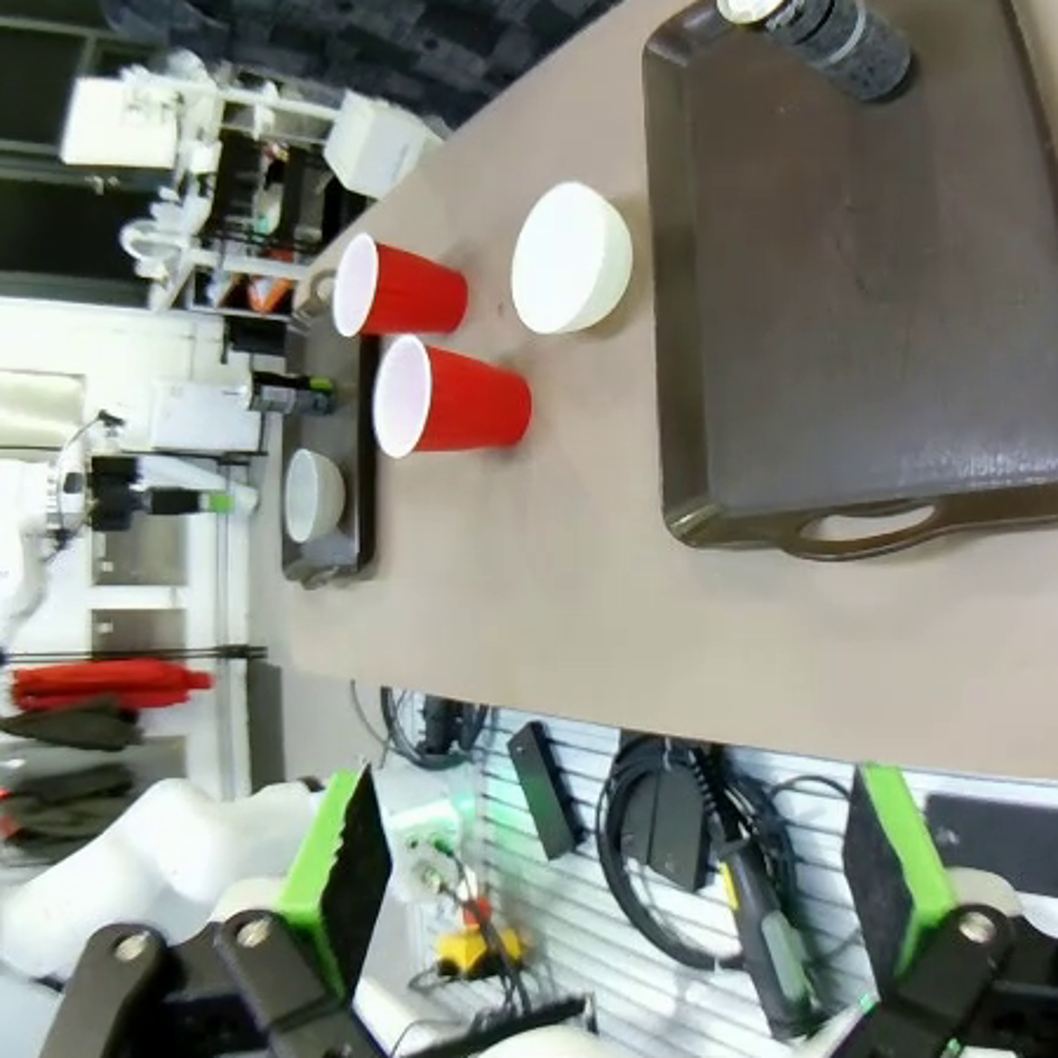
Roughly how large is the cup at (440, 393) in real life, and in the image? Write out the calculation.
Real size ≈ 13.2 cm
Edge pixels: (373, 400), (528, 384)
Apparent size = sqrt((528 - 373)^2 + (400 - 384)^2) = 156 px
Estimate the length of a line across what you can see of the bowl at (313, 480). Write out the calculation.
Real size ≈ 10.2 cm
Edge pixels: (315, 452), (315, 539)
Apparent size = 539 - 452 = 87 px
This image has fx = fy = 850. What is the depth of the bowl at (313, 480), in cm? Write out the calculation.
Distance from the camera = focal length * real size / apparent size = 850 * 10.2 / 87 = 99.7 cm
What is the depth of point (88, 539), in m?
3.558
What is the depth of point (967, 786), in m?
0.529
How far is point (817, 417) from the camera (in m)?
0.477
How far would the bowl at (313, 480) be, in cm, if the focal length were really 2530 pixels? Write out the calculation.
Distance from the camera = focal length * real size / apparent size = 2530 * 10.2 / 87 = 296.6 cm
